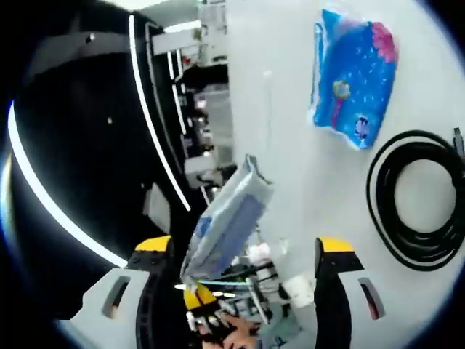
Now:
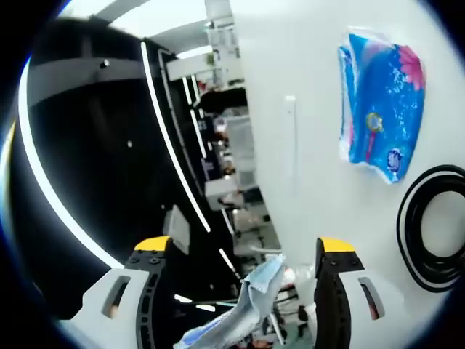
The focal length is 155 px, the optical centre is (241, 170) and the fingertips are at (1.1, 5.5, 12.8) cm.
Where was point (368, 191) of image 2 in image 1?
[336, 159]
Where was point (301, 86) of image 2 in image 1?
[278, 61]
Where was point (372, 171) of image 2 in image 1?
[339, 137]
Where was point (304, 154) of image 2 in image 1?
[277, 126]
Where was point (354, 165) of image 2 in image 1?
[319, 128]
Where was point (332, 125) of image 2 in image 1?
[303, 96]
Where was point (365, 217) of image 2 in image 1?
[335, 186]
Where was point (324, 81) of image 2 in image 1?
[299, 55]
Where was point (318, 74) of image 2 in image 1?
[294, 49]
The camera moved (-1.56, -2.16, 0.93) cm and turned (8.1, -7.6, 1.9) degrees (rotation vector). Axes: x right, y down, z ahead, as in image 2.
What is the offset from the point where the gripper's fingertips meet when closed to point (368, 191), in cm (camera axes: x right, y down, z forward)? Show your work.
Same point in image 1: (336, 159)
Lens distortion: too large to triangulate
Estimated depth ≈ 14.4 cm
Right of the camera ≈ 15.9 cm
Down from the camera ≈ 2.7 cm
From the fingertips = (right, down, depth) - fingertips = (15.9, 2.7, 14.4) - (1.1, 5.5, 12.8) = (14.8, -2.8, 1.6) cm
Between the fingers? no
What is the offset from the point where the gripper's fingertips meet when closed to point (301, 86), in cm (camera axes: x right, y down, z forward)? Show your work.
Same point in image 1: (278, 61)
Lens distortion: too large to triangulate
Estimated depth ≈ 25.1 cm
Right of the camera ≈ 11.6 cm
Down from the camera ≈ -16.1 cm
From the fingertips = (right, down, depth) - fingertips = (11.6, -16.1, 25.1) - (1.1, 5.5, 12.8) = (10.5, -21.6, 12.3) cm
Between the fingers? no
